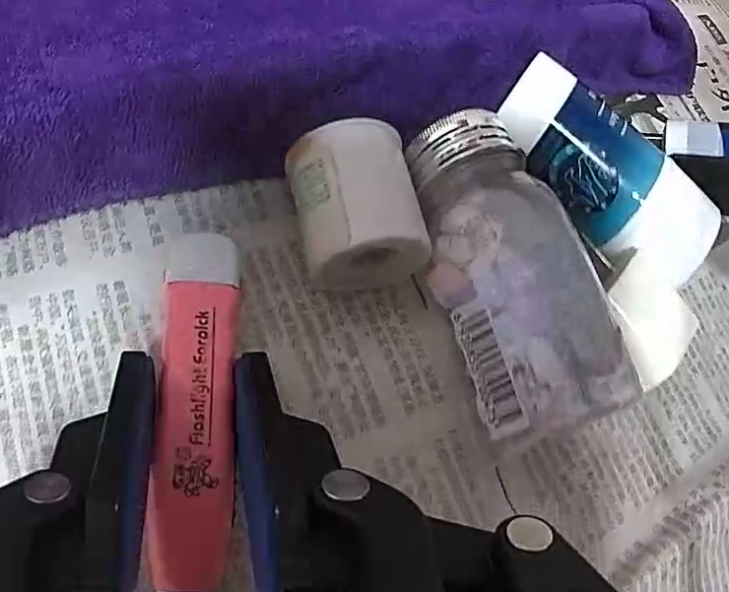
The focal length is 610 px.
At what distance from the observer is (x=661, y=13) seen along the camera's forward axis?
197 mm

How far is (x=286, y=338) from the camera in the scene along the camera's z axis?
0.139 meters

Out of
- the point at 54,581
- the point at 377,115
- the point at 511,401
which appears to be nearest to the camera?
the point at 54,581

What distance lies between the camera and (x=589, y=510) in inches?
5.62

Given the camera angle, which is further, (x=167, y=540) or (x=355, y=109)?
(x=355, y=109)

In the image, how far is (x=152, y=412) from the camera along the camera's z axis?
10.7 cm

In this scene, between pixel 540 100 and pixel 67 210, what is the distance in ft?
0.416

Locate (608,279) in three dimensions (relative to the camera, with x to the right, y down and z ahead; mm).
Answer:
(67, -3, 155)

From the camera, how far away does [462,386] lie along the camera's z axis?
148 millimetres

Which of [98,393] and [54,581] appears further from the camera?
[98,393]

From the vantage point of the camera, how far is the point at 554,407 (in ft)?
0.402

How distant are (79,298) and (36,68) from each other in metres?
0.072

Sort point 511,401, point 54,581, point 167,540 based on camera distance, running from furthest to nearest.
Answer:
point 511,401 → point 167,540 → point 54,581

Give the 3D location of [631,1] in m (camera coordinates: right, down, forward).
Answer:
(0.108, -0.102, 0.194)

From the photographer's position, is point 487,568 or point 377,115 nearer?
point 487,568

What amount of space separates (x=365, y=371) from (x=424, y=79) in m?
0.074

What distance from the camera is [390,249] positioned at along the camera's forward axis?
5.21 inches

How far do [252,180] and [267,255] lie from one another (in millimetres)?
21

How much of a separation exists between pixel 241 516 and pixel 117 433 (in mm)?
38

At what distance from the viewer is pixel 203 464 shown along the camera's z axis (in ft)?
0.360

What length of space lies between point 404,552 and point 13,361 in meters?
0.093

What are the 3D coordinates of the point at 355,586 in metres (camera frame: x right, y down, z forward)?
(0.001, 0.036, 0.070)

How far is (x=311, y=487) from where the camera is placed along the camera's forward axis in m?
0.087
